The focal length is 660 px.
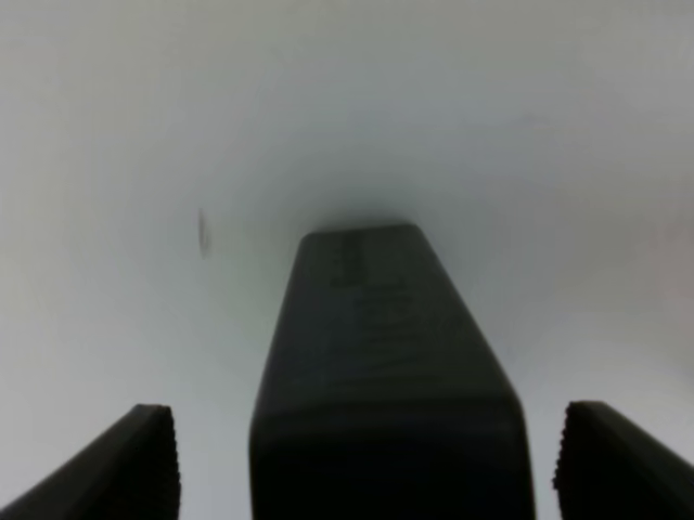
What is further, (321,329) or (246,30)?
(246,30)

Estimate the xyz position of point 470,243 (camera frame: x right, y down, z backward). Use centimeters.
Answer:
(3.2, -0.4, -17.4)

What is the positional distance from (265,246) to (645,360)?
0.362ft

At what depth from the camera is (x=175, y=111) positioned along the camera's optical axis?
16.1 centimetres

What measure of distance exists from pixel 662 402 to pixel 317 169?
0.118m

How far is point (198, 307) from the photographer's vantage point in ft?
0.576

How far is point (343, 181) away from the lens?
0.168 metres

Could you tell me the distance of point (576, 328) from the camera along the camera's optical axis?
0.598ft

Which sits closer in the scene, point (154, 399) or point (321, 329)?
point (321, 329)

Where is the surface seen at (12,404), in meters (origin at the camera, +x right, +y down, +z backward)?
(-0.091, 0.040, -0.181)

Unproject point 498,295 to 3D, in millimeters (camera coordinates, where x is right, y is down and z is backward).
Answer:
(41, 10, -179)

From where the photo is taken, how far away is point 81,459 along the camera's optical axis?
0.093 metres

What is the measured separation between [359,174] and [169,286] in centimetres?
5.8

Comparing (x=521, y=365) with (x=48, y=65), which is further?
(x=521, y=365)

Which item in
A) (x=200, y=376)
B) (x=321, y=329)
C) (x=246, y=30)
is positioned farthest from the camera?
(x=200, y=376)

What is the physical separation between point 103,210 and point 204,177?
0.027 metres

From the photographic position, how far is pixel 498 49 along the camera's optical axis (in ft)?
0.526

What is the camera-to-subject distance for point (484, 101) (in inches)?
6.44

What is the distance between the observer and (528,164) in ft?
0.553

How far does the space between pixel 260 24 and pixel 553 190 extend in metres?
0.084

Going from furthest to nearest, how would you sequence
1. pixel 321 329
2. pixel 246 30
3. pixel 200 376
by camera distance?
pixel 200 376 → pixel 246 30 → pixel 321 329

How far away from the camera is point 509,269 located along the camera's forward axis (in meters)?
0.176
